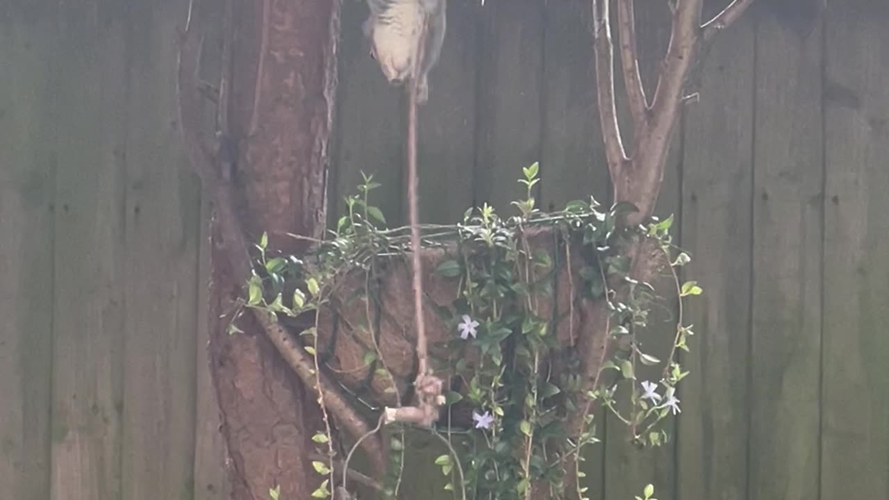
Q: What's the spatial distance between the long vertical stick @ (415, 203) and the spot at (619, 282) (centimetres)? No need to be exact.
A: The distance is about 30 centimetres.
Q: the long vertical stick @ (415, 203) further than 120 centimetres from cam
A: yep
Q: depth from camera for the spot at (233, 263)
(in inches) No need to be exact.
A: 94 inches from the camera.
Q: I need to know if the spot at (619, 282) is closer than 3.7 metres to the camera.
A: yep
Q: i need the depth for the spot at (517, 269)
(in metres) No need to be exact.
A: About 2.28 metres from the camera.
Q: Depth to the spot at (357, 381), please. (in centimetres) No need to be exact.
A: Around 236 centimetres.
